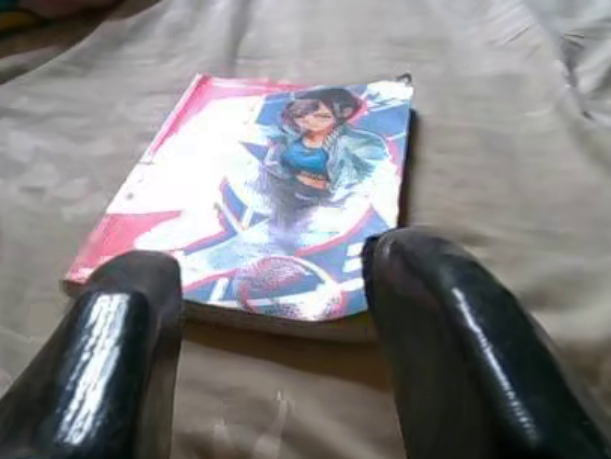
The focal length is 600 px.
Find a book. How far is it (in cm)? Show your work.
Position in the image: (256, 199)
Endpoints: (129, 173), (399, 210)
Apparent span = √((399 − 129)² + (210 − 173)²) = 273 px
Actual span ≈ 15.0 cm
Distance from the camera = focal length × actual span / apparent span = 600 × 15.0 / 273 = 33.0 cm
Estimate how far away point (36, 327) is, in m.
0.274
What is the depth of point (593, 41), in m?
0.431
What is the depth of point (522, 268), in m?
0.276
